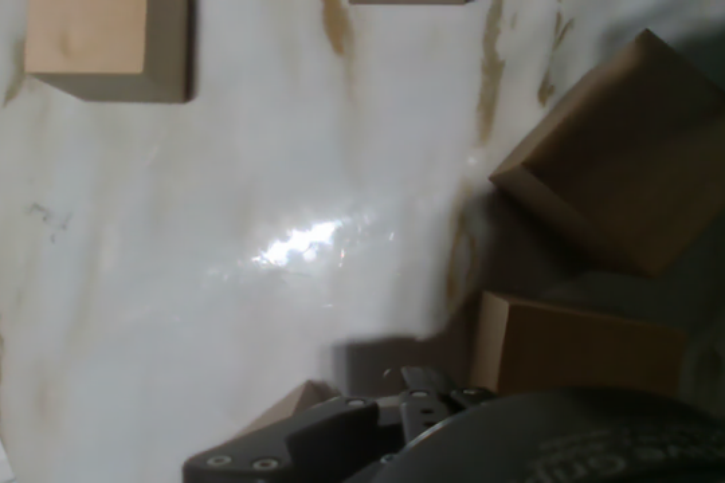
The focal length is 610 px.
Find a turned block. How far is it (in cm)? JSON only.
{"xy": [108, 46], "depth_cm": 23.0}
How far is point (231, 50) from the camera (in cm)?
27.5
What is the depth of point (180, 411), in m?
0.277
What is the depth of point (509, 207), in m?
0.262
